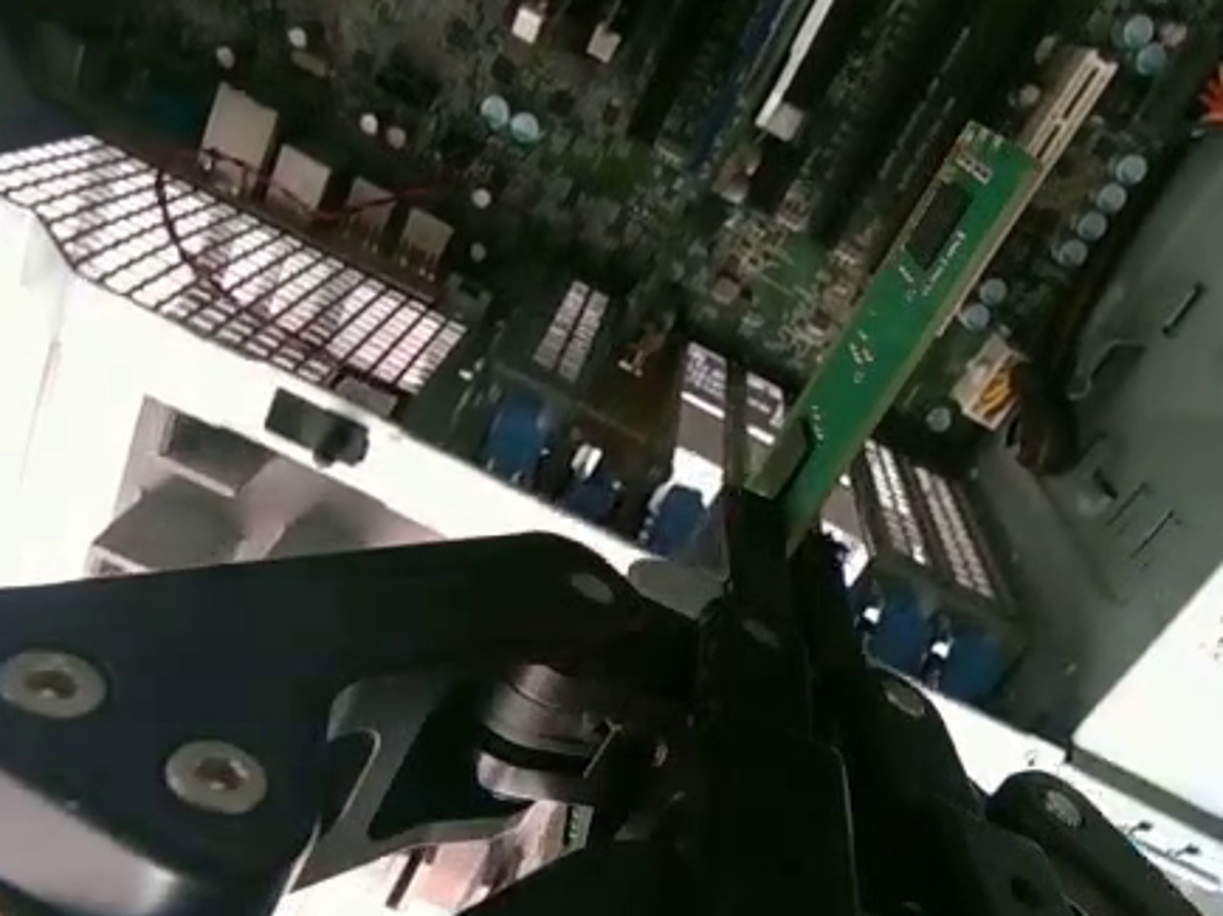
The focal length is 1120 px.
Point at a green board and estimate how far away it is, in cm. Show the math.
Pixel: (982, 193)
Endpoints: (784, 510), (1009, 146)
Size in the image = √((1009 − 784)² + (510 − 146)²) = 428 px
True size ≈ 5.7 cm
Depth = focal length × true size / size in the image = 1120 × 5.7 / 428 = 14.9 cm
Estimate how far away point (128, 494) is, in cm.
40.4
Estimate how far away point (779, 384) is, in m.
0.363
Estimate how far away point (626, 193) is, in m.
0.335
